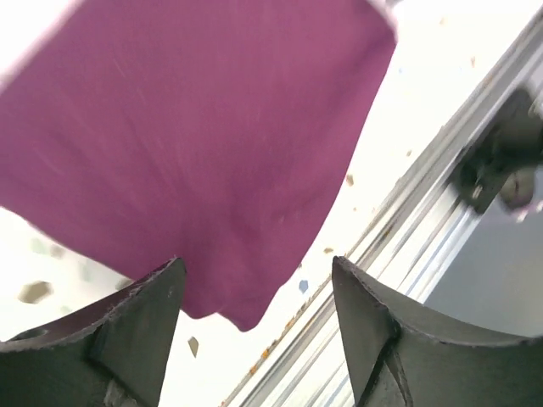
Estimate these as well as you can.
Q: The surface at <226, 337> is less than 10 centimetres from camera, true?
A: no
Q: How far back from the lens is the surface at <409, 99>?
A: It's about 38.0 centimetres away.
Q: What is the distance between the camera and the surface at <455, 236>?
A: That's 41.0 centimetres.
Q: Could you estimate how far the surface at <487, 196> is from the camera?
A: The depth is 41.8 centimetres.
